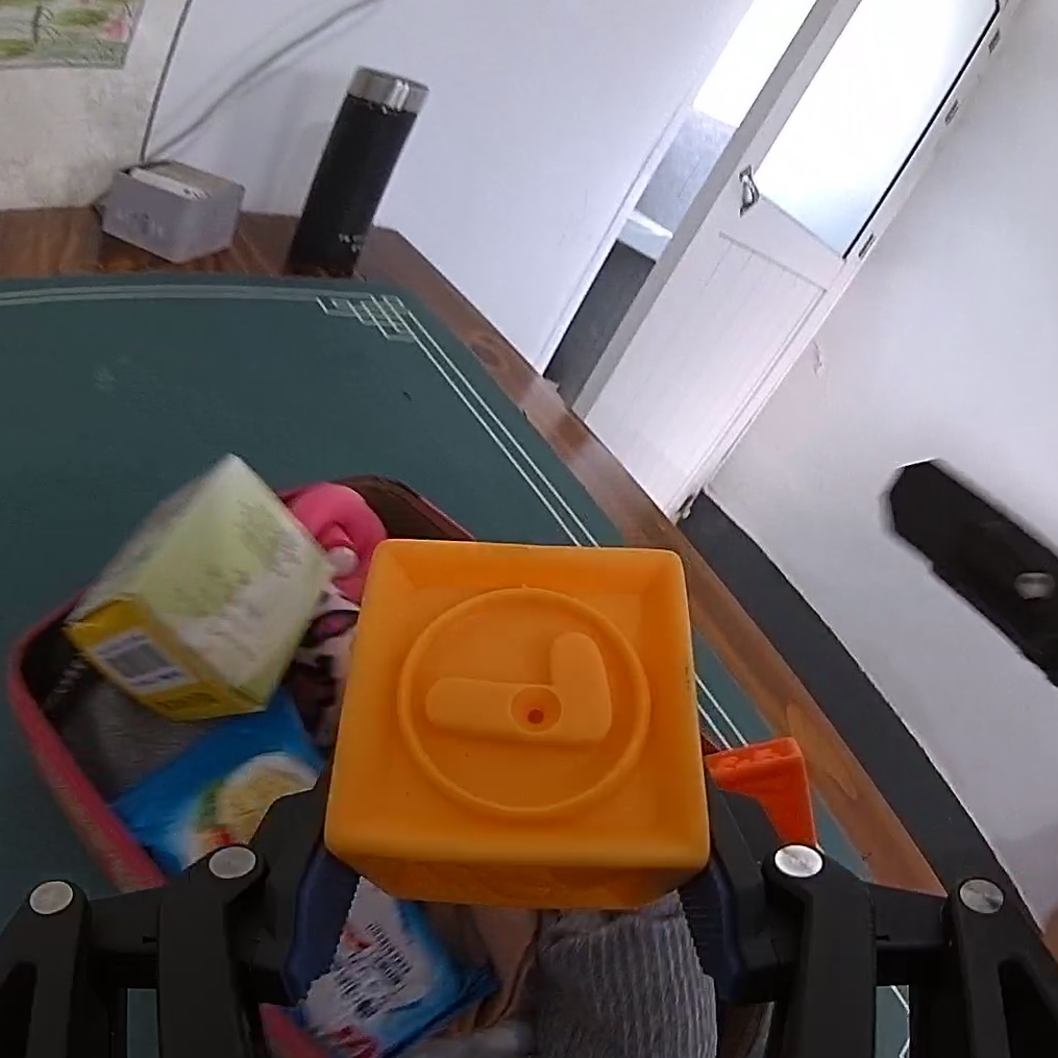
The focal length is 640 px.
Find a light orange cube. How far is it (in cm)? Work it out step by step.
Position in the image: (520, 757)
Edge pixels: (341, 717), (699, 733)
Span in pixels = sqrt((699 - 341)^2 + (733 - 717)^2) = 358 px
Physical span ≈ 5.2 cm
Distance = focal length * physical span / span in pixels = 640 * 5.2 / 358 = 9.3 cm
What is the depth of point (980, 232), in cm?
103.1
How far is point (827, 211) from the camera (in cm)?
103.9
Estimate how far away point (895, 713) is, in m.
1.456
